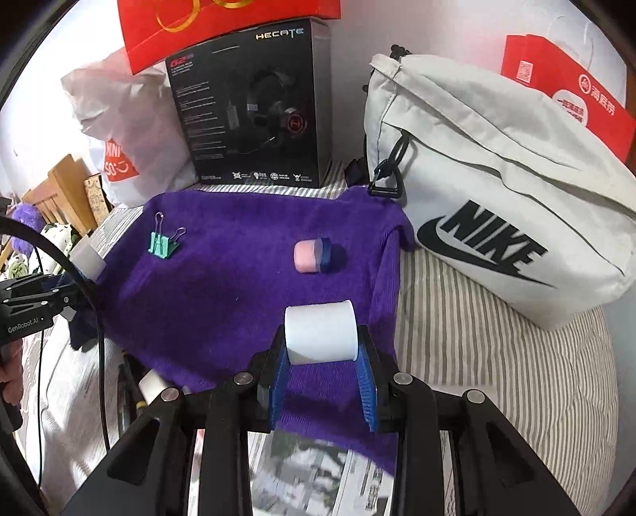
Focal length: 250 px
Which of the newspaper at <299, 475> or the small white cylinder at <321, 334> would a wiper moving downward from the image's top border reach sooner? the small white cylinder
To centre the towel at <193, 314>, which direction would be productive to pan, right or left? left
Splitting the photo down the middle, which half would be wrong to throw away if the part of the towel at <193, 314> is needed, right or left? left
